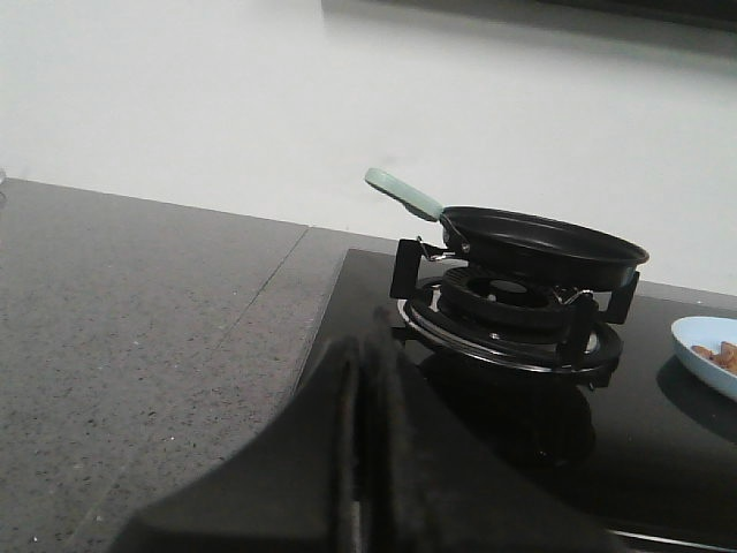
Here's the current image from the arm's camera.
> Camera-to-pale green handle at <402, 194> range? I need it in centimetres.
Estimated at 39.8 cm.
> Please determine whether the spot at <500, 225> is closer to the camera than the spot at <10, 315>. Answer yes or no.
No
> Give me the depth of the spot at <394, 139>. I need it in centimetres.
Its depth is about 71.4 cm.
> Estimate depth: the spot at <675, 295>. I need it in centimetres.
Close to 69.5 cm.
> Work out how far the spot at <445, 130> is from the camera's viewpoint. I need it in centimetres.
About 70.7 cm.
> Camera distance of the spot at <235, 138>? I need it in centimetres.
That's 72.4 cm.
